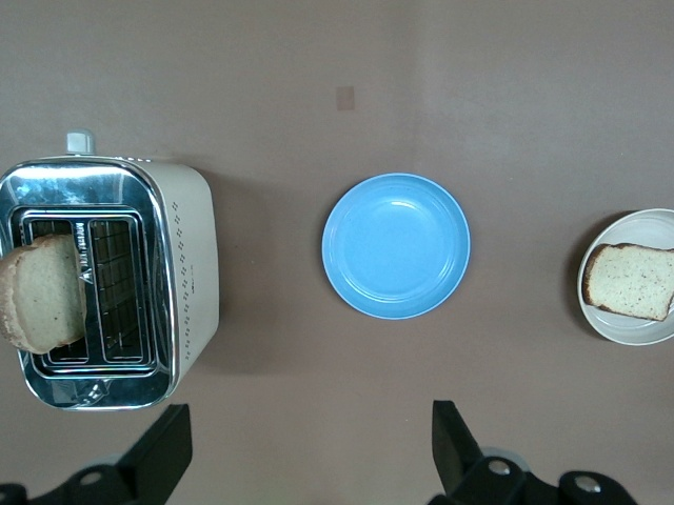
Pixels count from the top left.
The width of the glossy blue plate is 20.1 centimeters.
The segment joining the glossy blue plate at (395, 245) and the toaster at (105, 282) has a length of 34.9 centimeters.
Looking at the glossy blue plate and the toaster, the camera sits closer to the toaster.
